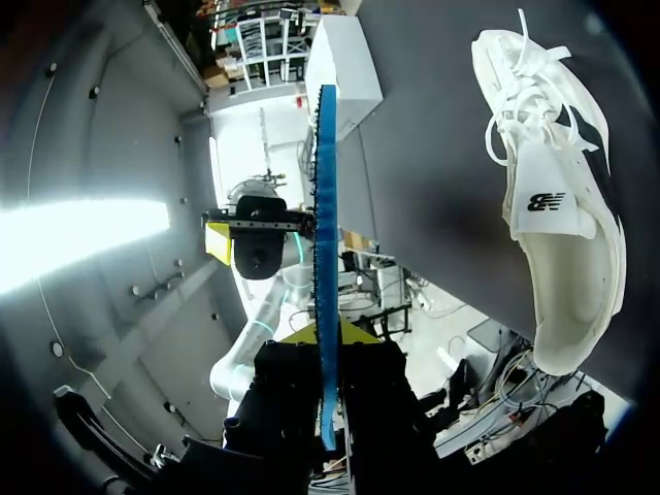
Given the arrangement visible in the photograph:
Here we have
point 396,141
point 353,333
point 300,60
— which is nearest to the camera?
point 353,333

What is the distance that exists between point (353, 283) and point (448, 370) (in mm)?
1327

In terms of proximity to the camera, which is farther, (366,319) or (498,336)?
(366,319)

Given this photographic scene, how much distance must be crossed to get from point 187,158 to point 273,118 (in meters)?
2.181

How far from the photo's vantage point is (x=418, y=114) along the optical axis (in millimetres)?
309

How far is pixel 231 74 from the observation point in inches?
125.48

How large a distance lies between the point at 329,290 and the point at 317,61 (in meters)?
0.708

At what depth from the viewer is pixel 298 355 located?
3.08 inches

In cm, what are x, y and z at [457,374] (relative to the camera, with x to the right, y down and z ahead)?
(58.9, 61.6, 76.0)

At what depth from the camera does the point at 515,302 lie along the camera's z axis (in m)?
0.195

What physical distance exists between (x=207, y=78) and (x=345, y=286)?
475.0cm

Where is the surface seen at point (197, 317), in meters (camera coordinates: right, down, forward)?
(-2.617, 1.442, 3.516)

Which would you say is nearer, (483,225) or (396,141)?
(483,225)

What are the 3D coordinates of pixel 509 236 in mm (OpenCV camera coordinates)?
(212, -8, 196)

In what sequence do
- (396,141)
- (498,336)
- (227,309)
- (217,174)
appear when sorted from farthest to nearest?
(227,309) → (217,174) → (498,336) → (396,141)

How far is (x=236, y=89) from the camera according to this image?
3778 mm

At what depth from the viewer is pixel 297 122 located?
4.423 metres

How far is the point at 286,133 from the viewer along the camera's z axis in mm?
4403

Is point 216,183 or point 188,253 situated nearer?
point 188,253

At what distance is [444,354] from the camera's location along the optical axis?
4.979ft

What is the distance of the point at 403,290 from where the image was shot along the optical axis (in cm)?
203.0

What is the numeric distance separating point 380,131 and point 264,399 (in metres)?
0.531

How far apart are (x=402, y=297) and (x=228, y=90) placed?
5421 millimetres
